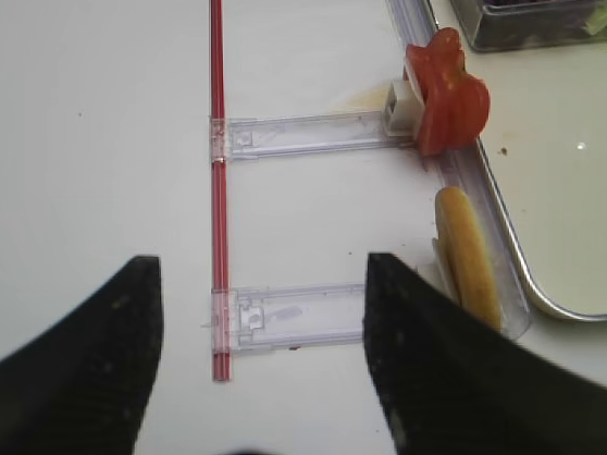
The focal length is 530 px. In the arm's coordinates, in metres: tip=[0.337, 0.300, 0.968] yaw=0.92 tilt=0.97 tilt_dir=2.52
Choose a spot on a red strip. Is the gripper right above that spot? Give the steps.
Red strip: pixel (221, 278)
Where the gripper would land: (273, 434)
Offset right in the image ≈ -0.032 m
Offset up in the image ≈ 0.092 m
Image right, in the arm's axes = (cos(yaw), sin(yaw)) = (cos(0.92), sin(0.92)) = (0.606, 0.796)
Image up, in the arm's axes = (-sin(yaw), cos(yaw)) = (-0.796, 0.606)
Move = offset right × image right + offset up × image up = -0.032 × (0.606, 0.796) + 0.092 × (-0.796, 0.606) = (-0.093, 0.030) m
Target = tip + move = (0.337, 0.300) + (-0.093, 0.030) = (0.244, 0.330) m
Distance to move = √((-0.093)² + 0.030²) = 0.098 m
Lined up (within 0.02 m)? 0.098 ≥ 0.02, so no
